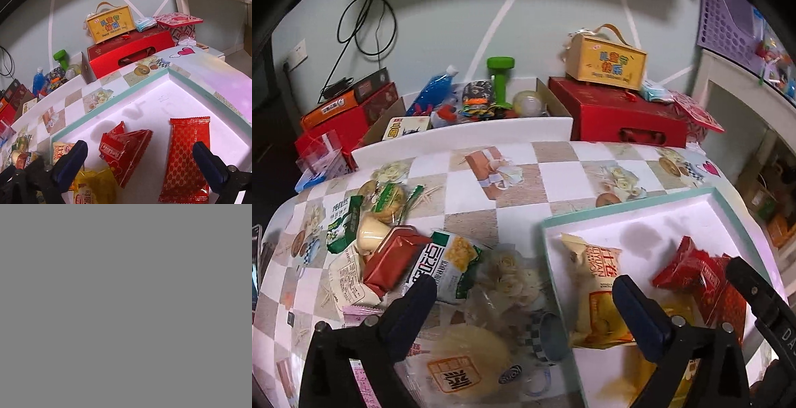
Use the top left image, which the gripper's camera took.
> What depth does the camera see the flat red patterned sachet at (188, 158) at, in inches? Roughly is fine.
5 inches, roughly.
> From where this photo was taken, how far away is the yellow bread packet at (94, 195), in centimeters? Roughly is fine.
I'd say 11 centimeters.
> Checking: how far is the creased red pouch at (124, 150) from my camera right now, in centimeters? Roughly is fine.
Roughly 13 centimeters.
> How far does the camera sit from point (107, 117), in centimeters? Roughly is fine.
Roughly 24 centimeters.
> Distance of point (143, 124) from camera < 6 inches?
No.
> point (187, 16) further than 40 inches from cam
No.
